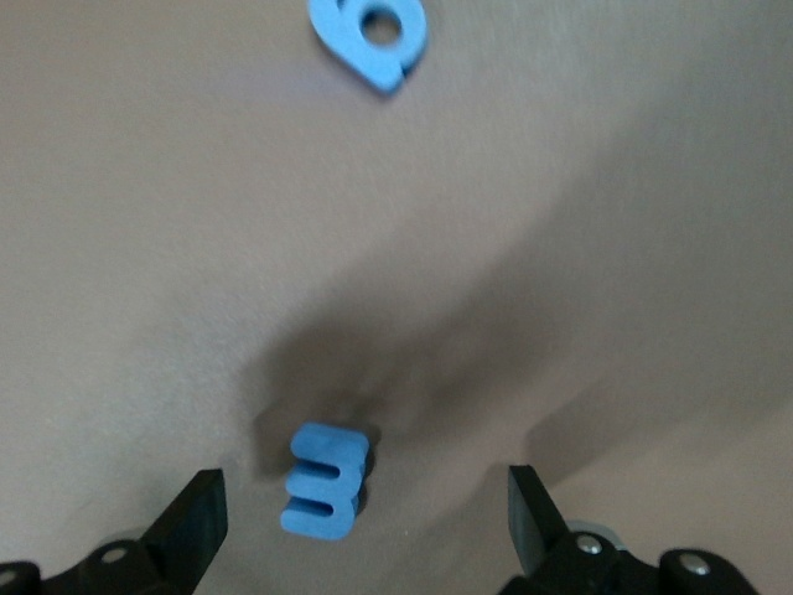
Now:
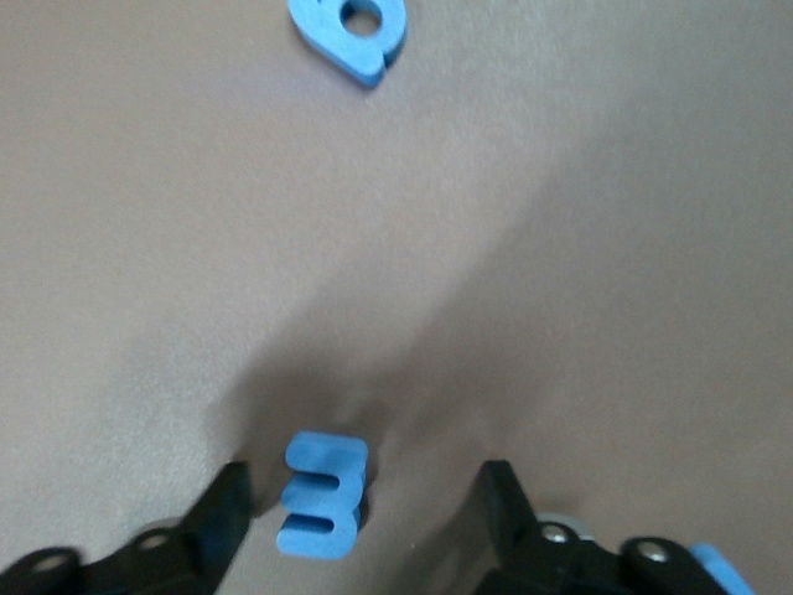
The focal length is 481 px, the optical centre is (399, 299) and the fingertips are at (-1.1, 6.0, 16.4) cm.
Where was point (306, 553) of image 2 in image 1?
[307, 532]
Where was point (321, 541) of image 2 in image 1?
[321, 523]
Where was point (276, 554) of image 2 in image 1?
[280, 531]
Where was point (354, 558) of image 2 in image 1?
[354, 538]
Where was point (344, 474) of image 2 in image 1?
[345, 466]
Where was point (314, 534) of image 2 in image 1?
[314, 517]
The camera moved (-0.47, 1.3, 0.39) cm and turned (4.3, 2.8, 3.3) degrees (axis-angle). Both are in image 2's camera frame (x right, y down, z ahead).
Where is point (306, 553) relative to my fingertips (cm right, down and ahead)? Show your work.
Match in image 1: (307, 532)
Lens distortion: small
With the camera's turn undone = (307, 532) rotated by (-4.3, -2.8, -3.3) degrees = (293, 587)
Disparity in y = 587 - 553 = 34 px
Pixels from centre = 587 - 299 = 288 px
Depth = (focal length * move down - pixels from centre * move ahead) / disparity = (481 * 1.3 - 288 * 0.39) / 34 = (625.3 - 112.32) / 34 = 512.98 / 34 = 15.1 cm
Right of the camera = (x - centre x) * depth / focal length = (306 - 399) * 15.1 / 481 = -2.9 cm
Down from the camera = (y - centre y) * depth / focal length = (553 - 299) * 15.1 / 481 = 8.0 cm
Offset = (right, down, depth) - fingertips = (-2.9, 8.0, 15.1) - (-1.1, 6.0, 16.4) = (-1.8, 2.0, -1.3) cm
Between the fingers? no
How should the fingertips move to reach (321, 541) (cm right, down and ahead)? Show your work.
Match in image 1: (321, 523)
Lens distortion: small
With the camera's turn undone = (321, 523) rotated by (-4.3, -2.8, -3.3) degrees = (308, 576)
Disparity in y = 576 - 541 = 35 px
Pixels from centre = 576 - 299 = 277 px
Depth = (focal length * move down - pixels from centre * move ahead) / disparity = (481 * 1.3 - 277 * 0.39) / 35 = (625.3 - 108.03) / 35 = 517.27 / 35 = 14.8 cm
Right of the camera = (x - centre x) * depth / focal length = (321 - 399) * 14.8 / 481 = -2.4 cm
Down from the camera = (y - centre y) * depth / focal length = (541 - 299) * 14.8 / 481 = 7.4 cm
Offset = (right, down, depth) - fingertips = (-2.4, 7.4, 14.8) - (-1.1, 6.0, 16.4) = (-1.3, 1.4, -1.6) cm
Between the fingers? maybe
